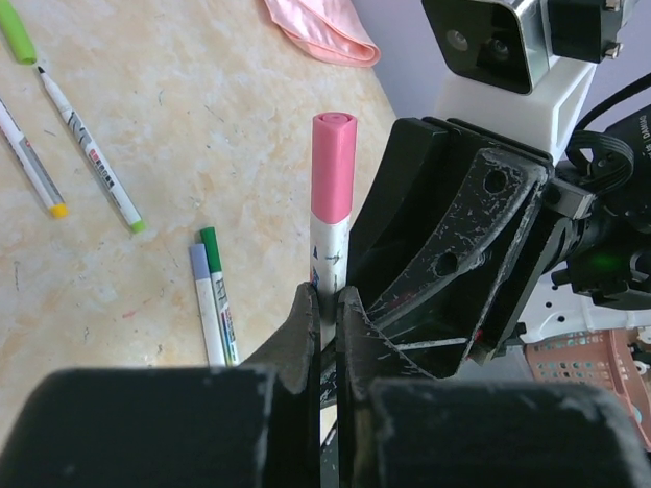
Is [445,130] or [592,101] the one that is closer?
[445,130]

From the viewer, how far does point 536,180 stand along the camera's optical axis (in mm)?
135

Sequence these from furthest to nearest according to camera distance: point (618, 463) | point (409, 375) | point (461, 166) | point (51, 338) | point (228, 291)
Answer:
1. point (228, 291)
2. point (51, 338)
3. point (461, 166)
4. point (409, 375)
5. point (618, 463)

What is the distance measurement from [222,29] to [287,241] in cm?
24.1

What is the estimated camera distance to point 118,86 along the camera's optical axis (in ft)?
1.103

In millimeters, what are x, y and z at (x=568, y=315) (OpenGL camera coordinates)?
(266, -78, -439)

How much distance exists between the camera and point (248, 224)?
406 millimetres

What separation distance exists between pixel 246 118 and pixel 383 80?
0.357m

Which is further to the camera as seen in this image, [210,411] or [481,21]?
[481,21]

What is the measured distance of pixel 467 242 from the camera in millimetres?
142

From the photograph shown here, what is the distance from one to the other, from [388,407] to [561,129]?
0.150m

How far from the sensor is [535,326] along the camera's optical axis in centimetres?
45.4

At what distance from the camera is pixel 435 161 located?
6.39 inches

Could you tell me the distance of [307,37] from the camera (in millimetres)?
547

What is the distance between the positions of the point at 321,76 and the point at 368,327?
526 millimetres

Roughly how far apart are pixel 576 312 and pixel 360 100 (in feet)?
1.361

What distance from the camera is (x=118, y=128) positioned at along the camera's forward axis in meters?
0.328

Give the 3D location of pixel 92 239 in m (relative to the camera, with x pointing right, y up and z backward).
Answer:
(-0.169, 0.003, -0.294)

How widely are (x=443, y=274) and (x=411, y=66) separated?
2.155 ft

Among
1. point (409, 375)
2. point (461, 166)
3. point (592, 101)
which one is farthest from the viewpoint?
point (592, 101)

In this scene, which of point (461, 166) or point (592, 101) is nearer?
point (461, 166)

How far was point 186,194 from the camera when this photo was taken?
361 mm

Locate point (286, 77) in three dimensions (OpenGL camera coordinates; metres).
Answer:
(-0.048, 0.206, -0.504)
